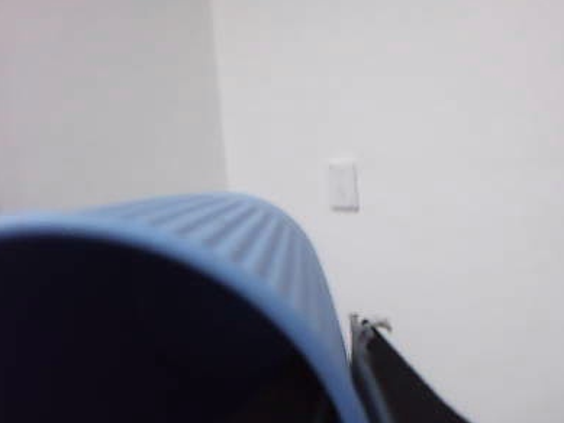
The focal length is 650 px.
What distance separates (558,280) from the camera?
810 mm

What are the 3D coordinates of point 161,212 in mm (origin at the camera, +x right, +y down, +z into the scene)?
(-23, 0, 128)

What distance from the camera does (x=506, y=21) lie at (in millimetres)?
811

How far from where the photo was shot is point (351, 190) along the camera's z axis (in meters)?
1.041

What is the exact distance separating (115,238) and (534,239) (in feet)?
2.677

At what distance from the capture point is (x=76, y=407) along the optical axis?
156 mm

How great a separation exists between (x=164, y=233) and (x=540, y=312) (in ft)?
2.747

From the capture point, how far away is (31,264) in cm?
14.1

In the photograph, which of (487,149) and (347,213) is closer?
(487,149)

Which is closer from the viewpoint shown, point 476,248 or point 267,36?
point 476,248

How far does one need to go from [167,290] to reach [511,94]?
29.28 inches

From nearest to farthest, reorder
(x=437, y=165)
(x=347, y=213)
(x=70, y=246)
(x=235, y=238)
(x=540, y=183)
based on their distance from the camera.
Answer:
1. (x=235, y=238)
2. (x=70, y=246)
3. (x=540, y=183)
4. (x=437, y=165)
5. (x=347, y=213)

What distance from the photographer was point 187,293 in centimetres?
17.8

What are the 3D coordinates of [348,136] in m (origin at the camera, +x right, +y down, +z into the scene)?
(0.107, -0.120, 1.041)

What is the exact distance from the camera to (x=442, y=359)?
985 millimetres

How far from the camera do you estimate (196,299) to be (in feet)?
0.588

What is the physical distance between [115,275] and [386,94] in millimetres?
852

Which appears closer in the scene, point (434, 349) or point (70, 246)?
point (70, 246)

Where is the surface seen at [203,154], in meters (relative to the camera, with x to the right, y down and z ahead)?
(-0.139, -0.103, 1.196)

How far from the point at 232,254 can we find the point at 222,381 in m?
0.092

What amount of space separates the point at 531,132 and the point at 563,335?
0.877 feet

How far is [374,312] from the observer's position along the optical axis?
1068mm

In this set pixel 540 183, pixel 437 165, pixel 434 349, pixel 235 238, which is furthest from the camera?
pixel 434 349
